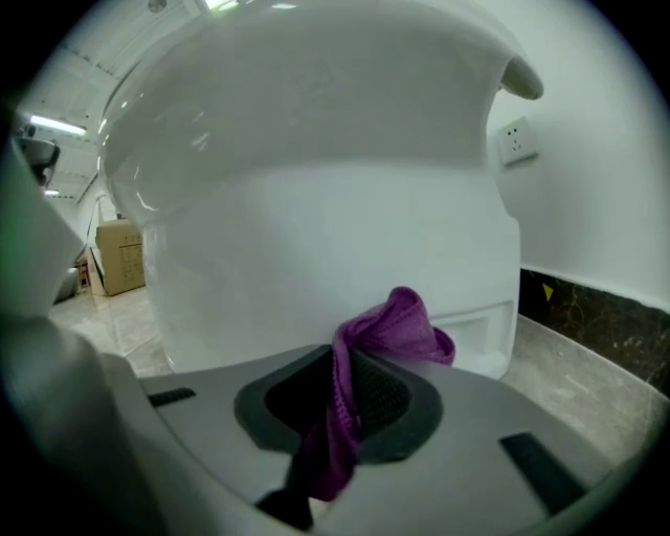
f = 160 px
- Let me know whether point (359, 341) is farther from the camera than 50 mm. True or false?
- true
